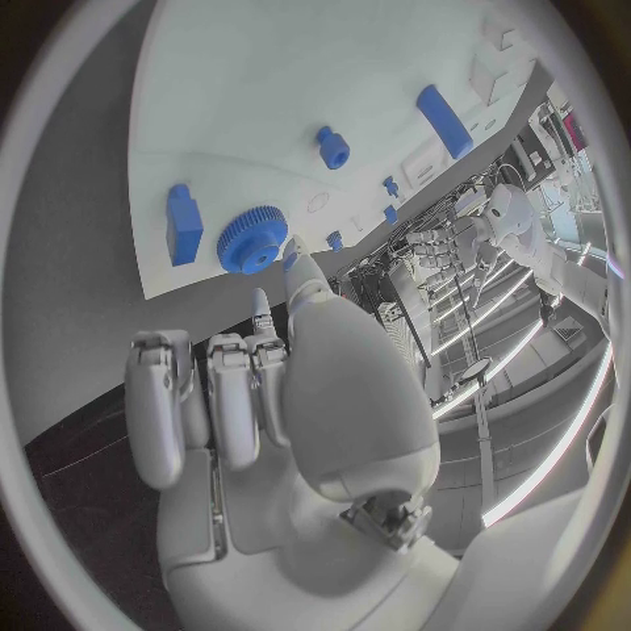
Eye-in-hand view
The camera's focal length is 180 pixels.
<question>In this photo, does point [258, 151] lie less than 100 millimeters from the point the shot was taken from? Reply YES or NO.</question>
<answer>YES</answer>
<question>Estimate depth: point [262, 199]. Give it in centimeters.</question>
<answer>Approximately 11.0 centimeters</answer>
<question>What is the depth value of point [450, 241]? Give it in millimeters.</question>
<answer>Approximately 282 millimeters</answer>
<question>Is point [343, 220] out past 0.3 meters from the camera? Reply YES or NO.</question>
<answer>NO</answer>
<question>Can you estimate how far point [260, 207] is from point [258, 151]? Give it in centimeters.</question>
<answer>Approximately 5.6 centimeters</answer>
